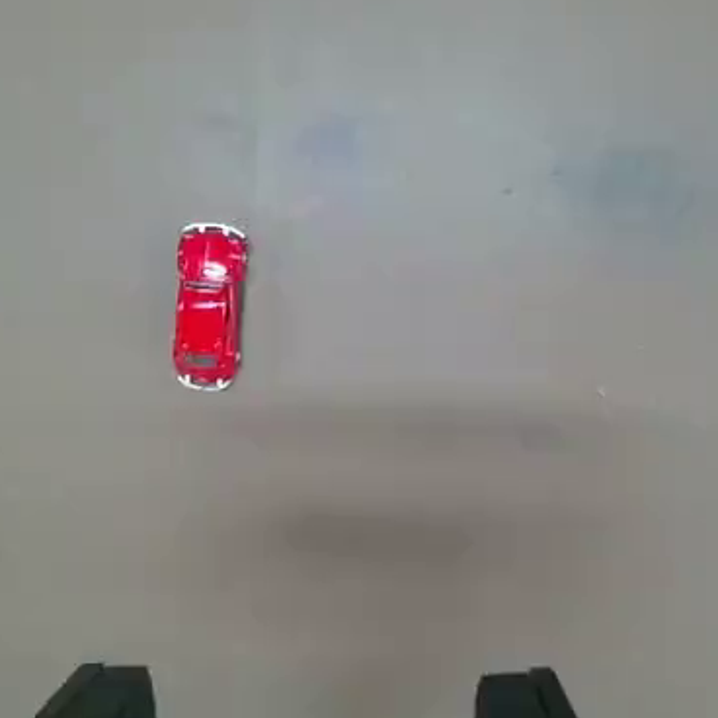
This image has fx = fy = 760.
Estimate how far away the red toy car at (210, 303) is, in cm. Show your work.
Actual span ≈ 11.7 cm
Edge pixels: (206, 389), (214, 224)
Apparent span = √((214 - 206)² + (389 - 224)²) = 165 px
Distance from the camera = focal length × actual span / apparent span = 760 × 11.7 / 165 = 53.9 cm
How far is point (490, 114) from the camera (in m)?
0.511
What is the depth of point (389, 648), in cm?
61.3
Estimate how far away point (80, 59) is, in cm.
50.8
